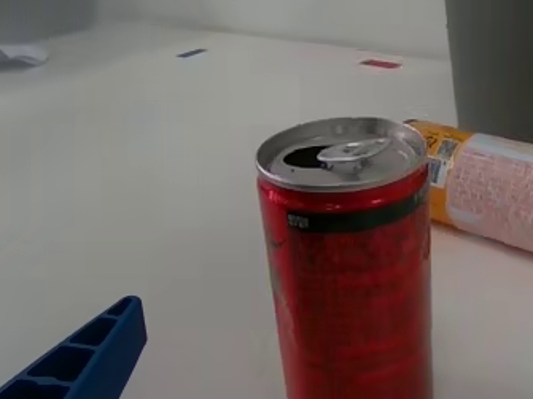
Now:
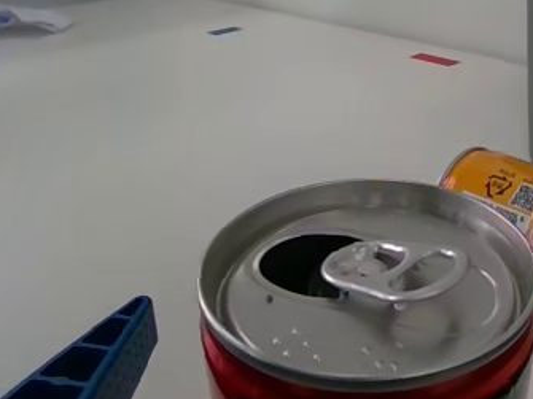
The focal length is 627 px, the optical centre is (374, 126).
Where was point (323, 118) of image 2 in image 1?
[290, 116]
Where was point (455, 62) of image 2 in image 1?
[399, 65]
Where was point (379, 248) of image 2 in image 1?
[345, 146]
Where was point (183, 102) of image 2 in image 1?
[168, 113]
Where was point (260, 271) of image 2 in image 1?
[284, 162]
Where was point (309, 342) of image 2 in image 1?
[316, 180]
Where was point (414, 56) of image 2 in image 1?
[363, 62]
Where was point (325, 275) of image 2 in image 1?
[319, 158]
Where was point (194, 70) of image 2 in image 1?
[172, 87]
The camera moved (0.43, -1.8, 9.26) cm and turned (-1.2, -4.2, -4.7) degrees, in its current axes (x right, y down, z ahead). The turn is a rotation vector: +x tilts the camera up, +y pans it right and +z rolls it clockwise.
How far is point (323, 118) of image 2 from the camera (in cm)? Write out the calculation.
Match in image 1: (290, 116)
Lens distortion: small
Without the rotation = (290, 116) rotated by (1.2, 4.2, 4.7) degrees = (338, 98)
Shift in y = 98 - 118 = -20 px
Pixels from centre = 98 - 126 = -28 px
Depth = (focal length · move down - pixels from centre · move ahead) / shift = (627 · (-1.8) - (-28) · 9.26) / (-20) = (-1128.6 - (-259.28)) / (-20) = -869.32 / (-20) = 43.5 cm
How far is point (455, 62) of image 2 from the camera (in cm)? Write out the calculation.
Match in image 1: (399, 65)
Lens distortion: small
Without the rotation = (399, 65) rotated by (1.2, 4.2, 4.7) degrees = (451, 55)
Shift in y = 55 - 62 = -7 px, too small to triangulate
Depth by eye ≈ 56.1 cm
